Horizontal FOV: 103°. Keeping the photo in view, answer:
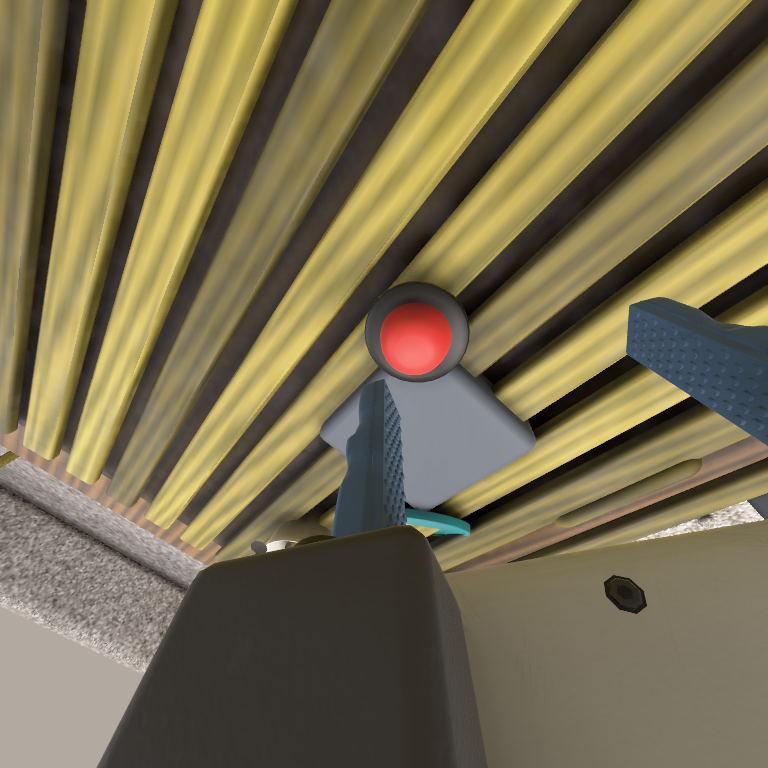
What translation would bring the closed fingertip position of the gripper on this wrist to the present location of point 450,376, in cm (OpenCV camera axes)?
(4.5, -1.1, 8.9)

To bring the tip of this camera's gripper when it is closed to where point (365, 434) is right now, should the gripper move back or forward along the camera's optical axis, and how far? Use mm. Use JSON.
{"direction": "back", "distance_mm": 35}

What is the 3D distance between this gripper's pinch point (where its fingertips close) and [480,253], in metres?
0.124

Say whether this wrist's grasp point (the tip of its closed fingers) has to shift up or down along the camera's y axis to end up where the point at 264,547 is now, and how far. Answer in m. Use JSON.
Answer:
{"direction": "down", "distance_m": 0.016}

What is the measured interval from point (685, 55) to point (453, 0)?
4.67 inches

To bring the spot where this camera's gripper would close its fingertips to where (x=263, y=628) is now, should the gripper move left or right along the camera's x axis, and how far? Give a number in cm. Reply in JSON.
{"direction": "left", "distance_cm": 1.7}

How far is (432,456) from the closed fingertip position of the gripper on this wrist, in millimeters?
145

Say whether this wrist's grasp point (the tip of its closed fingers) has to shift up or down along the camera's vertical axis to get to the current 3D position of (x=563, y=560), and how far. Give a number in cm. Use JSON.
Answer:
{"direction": "down", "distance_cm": 2.1}

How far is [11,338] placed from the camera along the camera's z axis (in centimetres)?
30.8

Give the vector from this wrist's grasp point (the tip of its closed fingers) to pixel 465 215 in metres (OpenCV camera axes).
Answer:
(0.046, -0.111, 0.052)

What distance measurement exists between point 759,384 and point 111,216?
0.364 m

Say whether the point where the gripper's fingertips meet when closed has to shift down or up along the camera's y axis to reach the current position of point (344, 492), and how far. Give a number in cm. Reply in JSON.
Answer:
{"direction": "down", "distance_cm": 2.4}

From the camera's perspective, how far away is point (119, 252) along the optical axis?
267mm

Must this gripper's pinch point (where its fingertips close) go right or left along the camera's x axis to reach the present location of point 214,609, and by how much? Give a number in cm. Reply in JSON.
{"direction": "left", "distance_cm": 2.3}

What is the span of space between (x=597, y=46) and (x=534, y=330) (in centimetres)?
14.4

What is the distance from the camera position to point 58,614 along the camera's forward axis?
1.928 m

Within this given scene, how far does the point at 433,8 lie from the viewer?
0.542ft

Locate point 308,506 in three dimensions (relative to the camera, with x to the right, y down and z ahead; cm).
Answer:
(-8.9, 14.4, 35.6)

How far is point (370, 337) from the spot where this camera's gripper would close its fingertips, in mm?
84

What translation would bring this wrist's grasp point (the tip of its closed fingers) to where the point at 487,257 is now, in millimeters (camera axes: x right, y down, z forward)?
(63, -89, 61)
